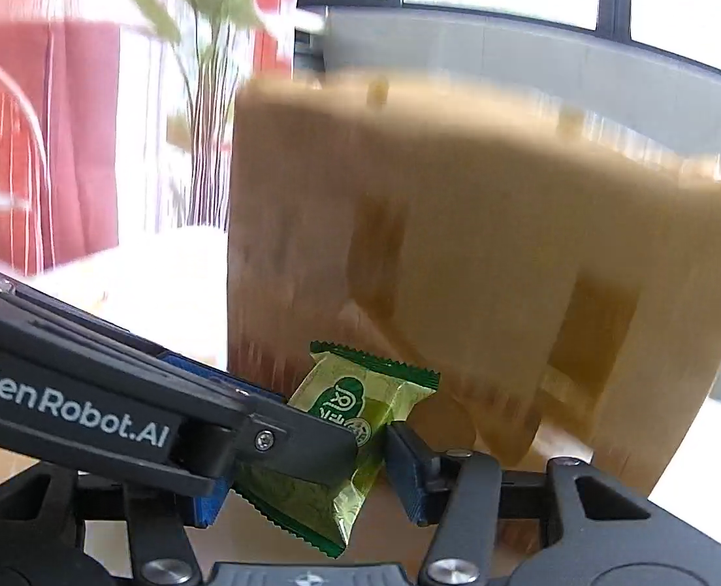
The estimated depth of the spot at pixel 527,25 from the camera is 1.306 m.
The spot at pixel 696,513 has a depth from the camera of 0.275 m.
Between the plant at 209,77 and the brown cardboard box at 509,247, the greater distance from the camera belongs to the plant.
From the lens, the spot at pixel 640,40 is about 1.228 m away.
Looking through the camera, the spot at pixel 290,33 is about 0.819 m away.
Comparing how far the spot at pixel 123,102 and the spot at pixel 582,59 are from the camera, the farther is the spot at pixel 582,59.
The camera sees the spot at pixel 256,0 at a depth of 0.715 m.
